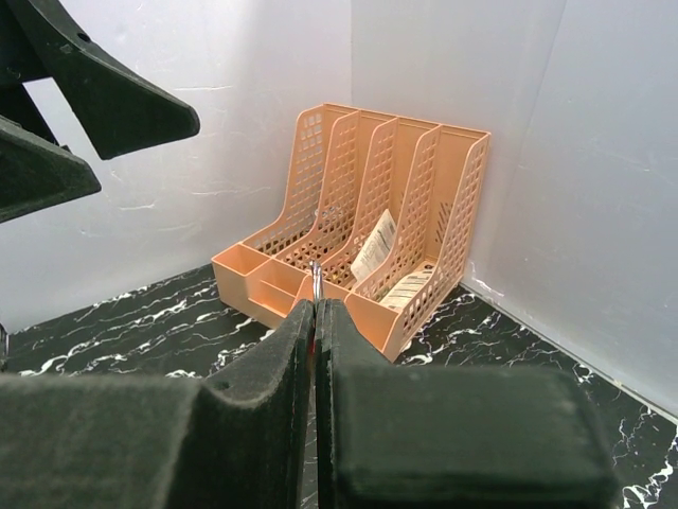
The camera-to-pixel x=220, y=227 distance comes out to 85.1 centimeters.
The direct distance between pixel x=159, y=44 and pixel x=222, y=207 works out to 30.3 centimeters.
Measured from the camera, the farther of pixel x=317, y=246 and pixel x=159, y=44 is pixel x=317, y=246.
